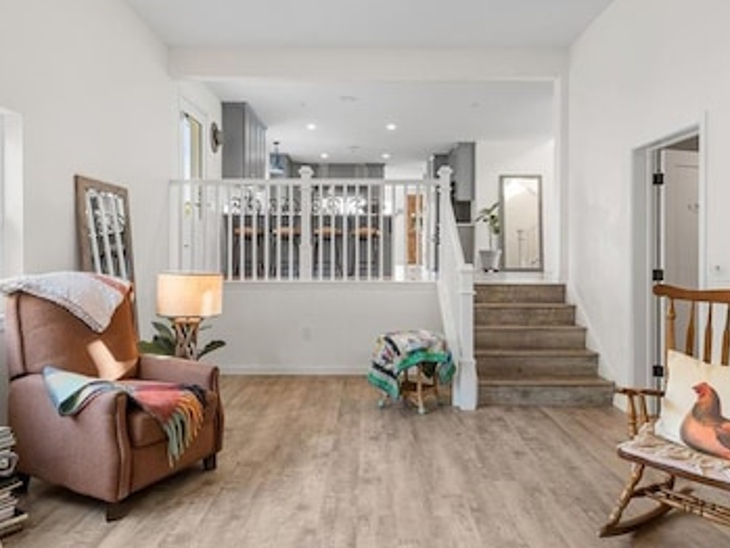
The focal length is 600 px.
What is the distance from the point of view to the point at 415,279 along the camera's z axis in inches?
245

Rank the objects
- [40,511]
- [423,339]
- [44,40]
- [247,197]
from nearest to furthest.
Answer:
[40,511] → [44,40] → [423,339] → [247,197]

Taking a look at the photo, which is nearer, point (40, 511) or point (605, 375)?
point (40, 511)

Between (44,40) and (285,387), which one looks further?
(285,387)

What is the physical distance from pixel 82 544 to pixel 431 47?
4.94 metres

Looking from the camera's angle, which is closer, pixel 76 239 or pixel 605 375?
pixel 76 239

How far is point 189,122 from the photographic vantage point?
6.64 m

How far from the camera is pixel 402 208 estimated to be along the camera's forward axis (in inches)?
269

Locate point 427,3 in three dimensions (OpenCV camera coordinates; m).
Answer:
(0.49, -2.13, 4.67)

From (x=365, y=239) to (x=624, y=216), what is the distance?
7.95 feet

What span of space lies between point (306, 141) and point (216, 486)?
7.96 meters

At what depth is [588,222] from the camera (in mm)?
5287

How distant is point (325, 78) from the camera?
5850 mm

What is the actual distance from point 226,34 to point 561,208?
139 inches

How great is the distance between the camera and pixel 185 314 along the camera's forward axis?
4.06 metres

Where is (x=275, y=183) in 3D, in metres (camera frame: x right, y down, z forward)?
(-0.86, -0.88, 5.78)

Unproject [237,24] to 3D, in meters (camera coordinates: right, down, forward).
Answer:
(-1.10, -2.17, 5.16)

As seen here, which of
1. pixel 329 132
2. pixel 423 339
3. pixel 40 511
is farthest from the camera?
pixel 329 132

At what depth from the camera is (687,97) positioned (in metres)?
3.59

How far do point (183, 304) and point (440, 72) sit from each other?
11.1 ft

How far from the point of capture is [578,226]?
5.55 metres

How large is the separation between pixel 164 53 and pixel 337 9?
192 cm

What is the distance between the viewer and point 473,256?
1011cm
